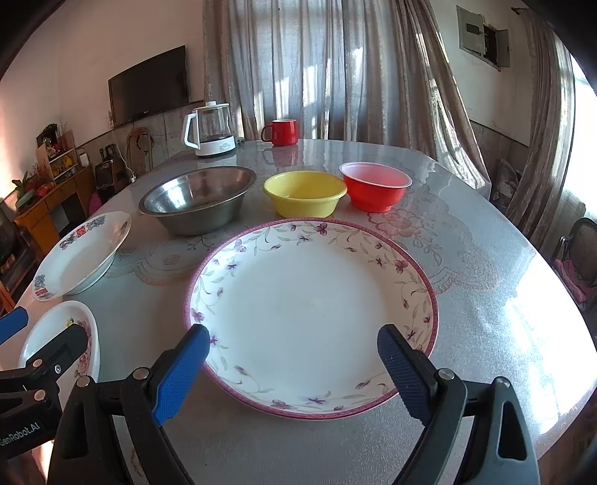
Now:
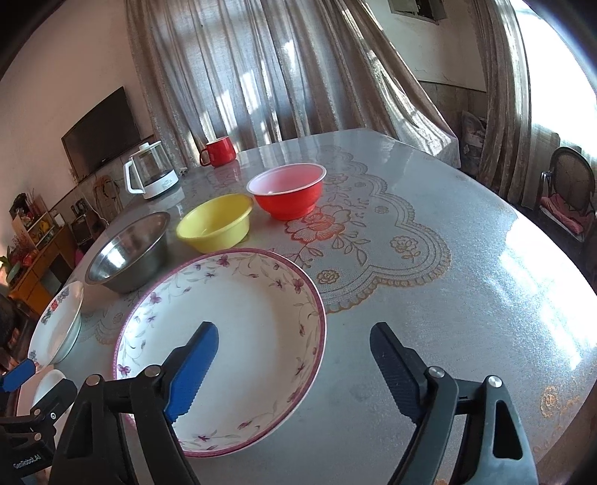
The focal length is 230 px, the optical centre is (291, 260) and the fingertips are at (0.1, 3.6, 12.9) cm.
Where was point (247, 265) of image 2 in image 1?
[346, 238]
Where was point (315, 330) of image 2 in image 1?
[422, 304]
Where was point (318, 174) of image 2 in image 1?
[403, 179]
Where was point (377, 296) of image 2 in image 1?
[453, 291]
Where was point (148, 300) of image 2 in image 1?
[232, 246]
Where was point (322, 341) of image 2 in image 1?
[435, 312]
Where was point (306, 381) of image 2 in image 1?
[428, 342]
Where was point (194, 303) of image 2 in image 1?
[285, 262]
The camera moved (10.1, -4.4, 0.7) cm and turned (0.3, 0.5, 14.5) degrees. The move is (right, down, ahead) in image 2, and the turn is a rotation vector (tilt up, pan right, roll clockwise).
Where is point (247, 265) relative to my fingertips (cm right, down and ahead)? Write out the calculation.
Same point in image 1: (346, 238)
Lens distortion: small
Corrected for the turn = (346, 238) rotated by (-0.3, -0.5, -14.5) degrees = (337, 226)
Disparity in x = 337 − 247 = 90 px
Pixels from centre = 337 − 291 = 46 px
Depth = (focal length × move right − pixels from centre × move ahead) / disparity = (230 × 10.1 − 46 × 0.7) / 90 = (2323 − 32.2) / 90 = 2290.8 / 90 = 25.5 cm
Right of the camera ≈ -5.0 cm
Down from the camera ≈ 0.5 cm
Offset = (right, down, depth) − fingertips = (-5.0, 0.5, 25.5) − (0.1, 3.6, 12.9) = (-5.1, -3.1, 12.6) cm
Between the fingers? no
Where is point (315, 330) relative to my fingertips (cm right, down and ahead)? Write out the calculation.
Same point in image 1: (422, 304)
Lens distortion: too large to triangulate
Depth ≈ 17.7 cm
Right of the camera ≈ 1.8 cm
Down from the camera ≈ 5.6 cm
Offset = (right, down, depth) − fingertips = (1.8, 5.6, 17.7) − (0.1, 3.6, 12.9) = (1.7, 2.0, 4.8) cm
Between the fingers? no
